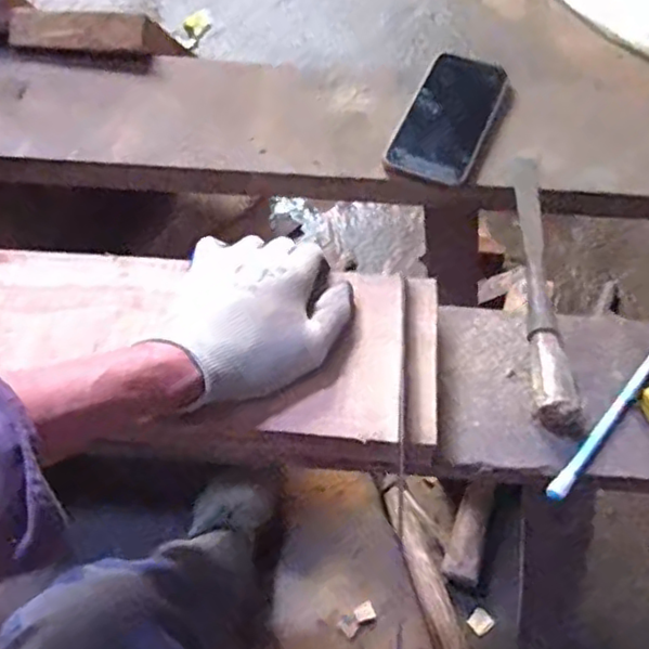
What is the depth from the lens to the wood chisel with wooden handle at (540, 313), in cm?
54.0
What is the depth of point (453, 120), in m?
0.632
